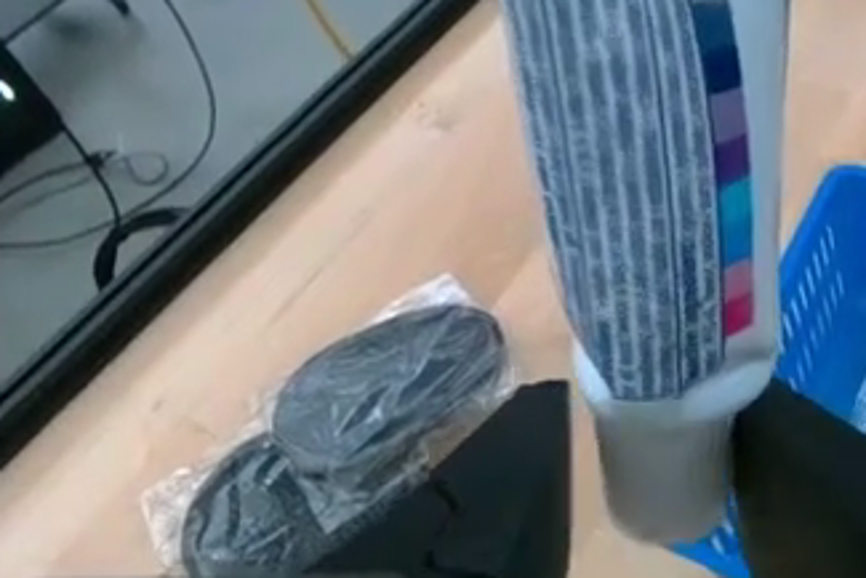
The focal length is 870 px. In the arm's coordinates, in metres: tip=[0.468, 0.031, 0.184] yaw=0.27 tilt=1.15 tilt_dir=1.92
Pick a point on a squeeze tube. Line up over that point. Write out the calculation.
Squeeze tube: pixel (622, 161)
Going straight down, the gripper lands at: (643, 398)
Gap right in the picture ≈ 0.003 m
Gap up in the picture ≈ -0.005 m, after correcting for the viewing angle (in raw pixels, the point is above the landing spot)
Picture right, in the arm's axes = (cos(yaw), sin(yaw)) = (cos(0.27), sin(0.27)) = (0.964, 0.267)
Picture up, in the arm's axes = (-sin(yaw), cos(yaw)) = (-0.267, 0.964)
Move = gap right × picture right + gap up × picture up = 0.003 × (0.964, 0.267) + (-0.005) × (-0.267, 0.964) = (0.004, -0.004) m
Goal = tip + move = (0.468, 0.031) + (0.004, -0.004) = (0.472, 0.027) m
Length of the move = √(0.004² + (-0.004)²) = 0.006 m
Lined up before the move (within 0.02 m)? 0.006 < 0.02, so yes
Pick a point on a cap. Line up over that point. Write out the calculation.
Cap: pixel (656, 459)
Going straight down, the gripper lands at: (643, 398)
Gap right in the picture ≈ 0.001 m
Gap up in the picture ≈ -0.014 m
Picture right, in the arm's axes = (cos(yaw), sin(yaw)) = (cos(0.27), sin(0.27)) = (0.964, 0.267)
Picture up, in the arm's axes = (-sin(yaw), cos(yaw)) = (-0.267, 0.964)
Move = gap right × picture right + gap up × picture up = 0.001 × (0.964, 0.267) + (-0.014) × (-0.267, 0.964) = (0.005, -0.013) m
Goal = tip + move = (0.468, 0.031) + (0.005, -0.013) = (0.473, 0.018) m
Length of the move = √(0.005² + (-0.013)²) = 0.014 m
Lined up before the move (within 0.02 m)? 0.014 < 0.02, so yes
